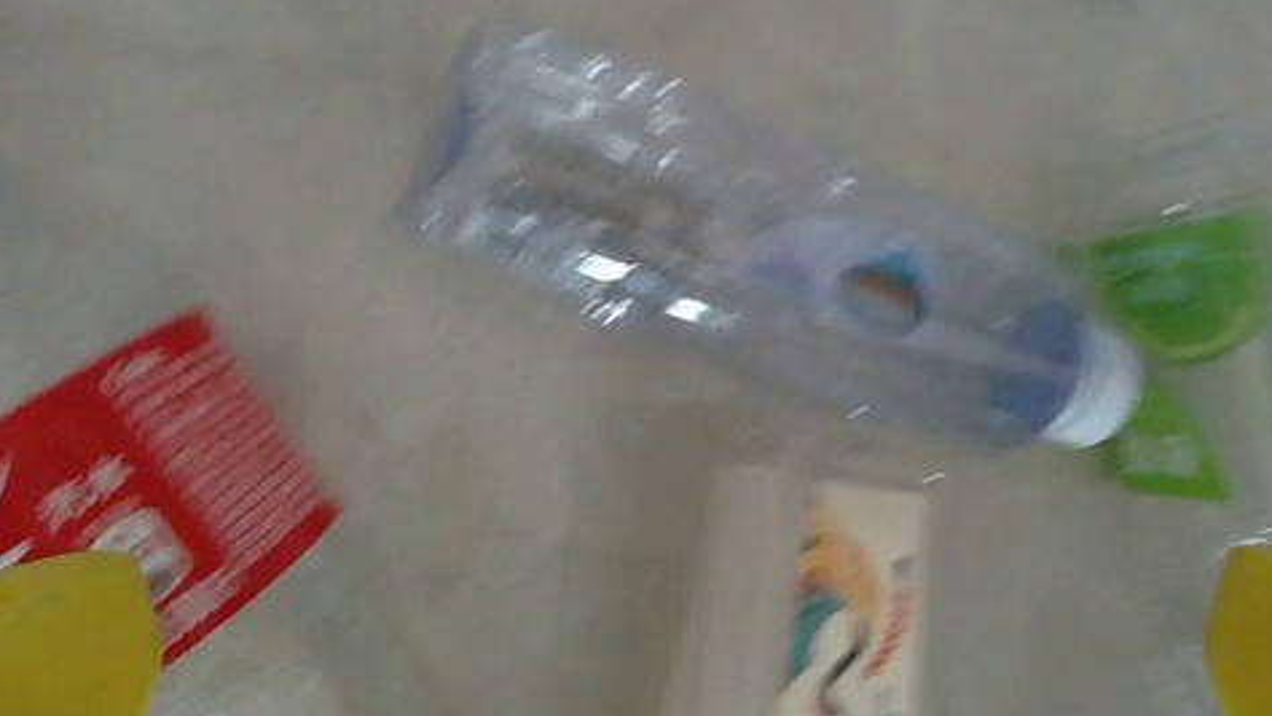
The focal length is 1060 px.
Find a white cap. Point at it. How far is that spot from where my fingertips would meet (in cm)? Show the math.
Where the fingertips would meet: pixel (680, 605), depth ≈ 9.3 cm
White cap: pixel (1106, 390), depth ≈ 25.8 cm
Ahead = object depth − fingertip depth = 25.8 − 9.3 = 16.5 cm
Right of the fingertips ≈ 10.6 cm
Down from the fingertips ≈ 1.0 cm
Total distance = √(ahead² + right² + down²) = √(16.5² + 10.6² + 1.0²) = 19.6 cm
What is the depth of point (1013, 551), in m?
0.29
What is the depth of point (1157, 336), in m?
0.27
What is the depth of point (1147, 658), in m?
0.30
